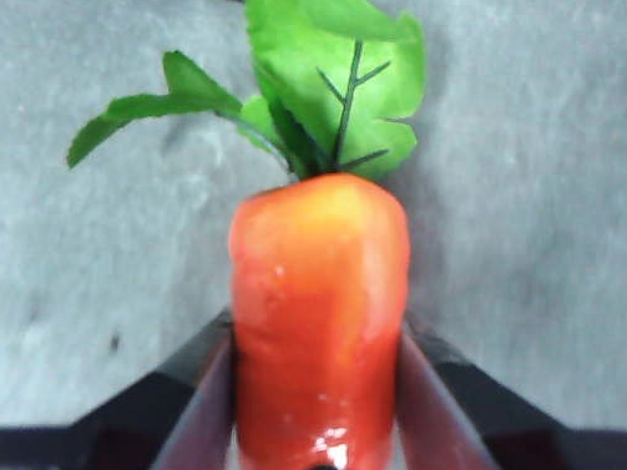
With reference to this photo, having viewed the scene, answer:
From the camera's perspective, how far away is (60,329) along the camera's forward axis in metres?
0.153

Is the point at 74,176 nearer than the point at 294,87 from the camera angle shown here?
No

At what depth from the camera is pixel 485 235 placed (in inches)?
5.55

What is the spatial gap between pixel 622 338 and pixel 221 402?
0.308ft

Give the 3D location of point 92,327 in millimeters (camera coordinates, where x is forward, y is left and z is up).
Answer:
(152, 59, -25)

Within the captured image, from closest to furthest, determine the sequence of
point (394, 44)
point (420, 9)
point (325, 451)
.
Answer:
point (325, 451) < point (394, 44) < point (420, 9)

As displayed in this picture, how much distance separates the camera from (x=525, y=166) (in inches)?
5.58

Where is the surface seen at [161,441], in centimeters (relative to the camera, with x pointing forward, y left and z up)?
(8.3, 2.2, -3.0)

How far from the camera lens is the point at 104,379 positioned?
0.491ft

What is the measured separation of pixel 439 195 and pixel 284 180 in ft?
0.134

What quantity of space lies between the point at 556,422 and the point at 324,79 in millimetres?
82

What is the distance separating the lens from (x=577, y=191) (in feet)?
0.457

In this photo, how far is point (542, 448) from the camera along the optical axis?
6.7 cm

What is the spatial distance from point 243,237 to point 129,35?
0.086 meters

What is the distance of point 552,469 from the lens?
0.065 m

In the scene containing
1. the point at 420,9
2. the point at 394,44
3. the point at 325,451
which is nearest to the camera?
the point at 325,451

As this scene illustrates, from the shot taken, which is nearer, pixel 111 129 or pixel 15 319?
pixel 111 129

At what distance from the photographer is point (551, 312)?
0.137 m

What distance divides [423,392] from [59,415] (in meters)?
0.099

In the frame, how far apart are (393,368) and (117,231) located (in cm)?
8.5

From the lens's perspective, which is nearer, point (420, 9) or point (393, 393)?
point (393, 393)

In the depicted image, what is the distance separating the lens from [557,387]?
135 millimetres

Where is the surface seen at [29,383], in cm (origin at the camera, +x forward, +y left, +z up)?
(15.2, 7.5, -3.9)
